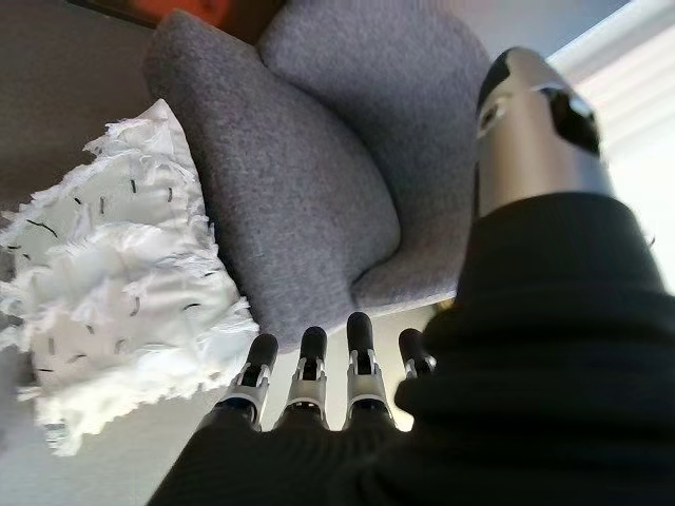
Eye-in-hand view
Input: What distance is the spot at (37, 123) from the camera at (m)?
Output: 0.575 m
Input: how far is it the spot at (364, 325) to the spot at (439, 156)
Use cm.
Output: 71.2 cm
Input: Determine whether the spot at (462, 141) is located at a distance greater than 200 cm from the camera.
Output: no
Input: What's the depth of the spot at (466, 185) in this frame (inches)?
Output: 27.2 in
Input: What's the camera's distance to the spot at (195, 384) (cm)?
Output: 38.3 cm
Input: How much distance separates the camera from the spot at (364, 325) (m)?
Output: 0.150 m
